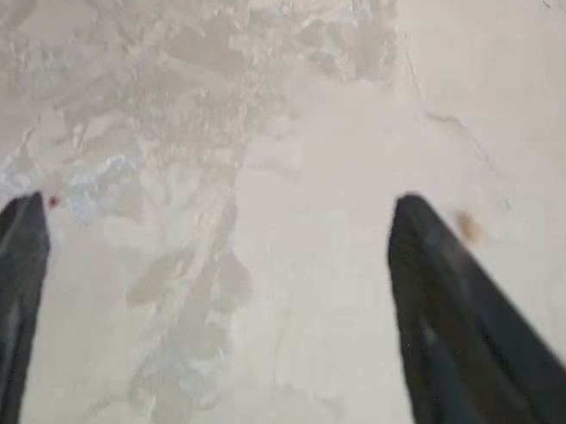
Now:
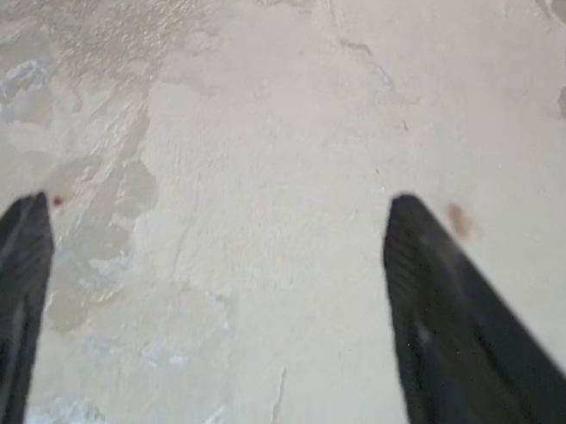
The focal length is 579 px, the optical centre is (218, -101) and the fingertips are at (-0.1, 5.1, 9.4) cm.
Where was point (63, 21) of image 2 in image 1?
[147, 112]
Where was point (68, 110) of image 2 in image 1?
[158, 203]
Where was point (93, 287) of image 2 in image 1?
[194, 390]
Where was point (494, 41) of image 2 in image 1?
out of view
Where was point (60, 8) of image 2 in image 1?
[144, 99]
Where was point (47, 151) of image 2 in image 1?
[141, 246]
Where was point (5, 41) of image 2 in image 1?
[94, 136]
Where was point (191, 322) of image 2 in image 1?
out of view
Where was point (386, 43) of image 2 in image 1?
[477, 114]
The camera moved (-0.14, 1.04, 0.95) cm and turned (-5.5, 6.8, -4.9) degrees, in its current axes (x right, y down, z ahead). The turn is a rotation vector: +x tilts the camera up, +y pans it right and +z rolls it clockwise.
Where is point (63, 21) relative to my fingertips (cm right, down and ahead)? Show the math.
Same point in image 1: (147, 112)
Lens distortion: small, but non-square pixels can throw off triangulation
Estimated depth ≈ 24.6 cm
Right of the camera ≈ -6.6 cm
Down from the camera ≈ 4.8 cm
From the fingertips = (right, down, depth) − fingertips = (-6.6, 4.8, 24.6) − (-0.1, 5.1, 9.4) = (-6.5, -0.3, 15.2) cm
Would closing now pinch that exact spot? no
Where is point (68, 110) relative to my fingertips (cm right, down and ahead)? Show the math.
Same point in image 1: (158, 203)
Lens distortion: small, but non-square pixels can throw off triangulation
Estimated depth ≈ 23.3 cm
Right of the camera ≈ -6.0 cm
Down from the camera ≈ 8.0 cm
From the fingertips = (right, down, depth) − fingertips = (-6.0, 8.0, 23.3) − (-0.1, 5.1, 9.4) = (-5.9, 2.9, 13.9) cm
Would closing now pinch that exact spot? no
